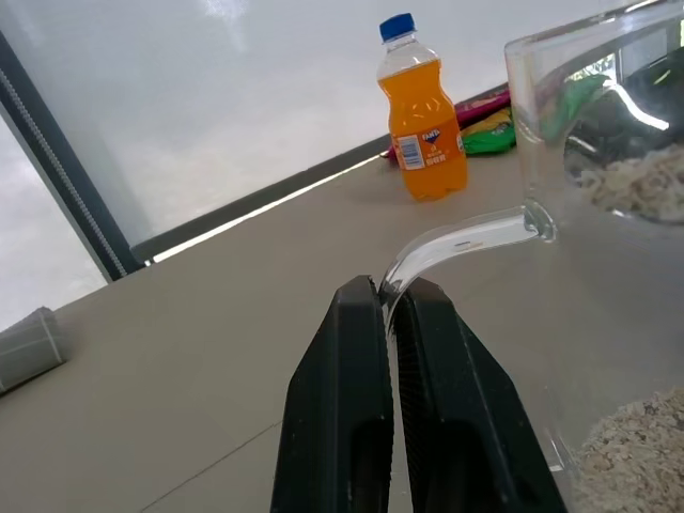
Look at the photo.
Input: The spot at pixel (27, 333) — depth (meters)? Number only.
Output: 0.356
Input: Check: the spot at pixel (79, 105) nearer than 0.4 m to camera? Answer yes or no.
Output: No
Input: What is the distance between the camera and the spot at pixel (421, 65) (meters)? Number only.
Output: 0.363
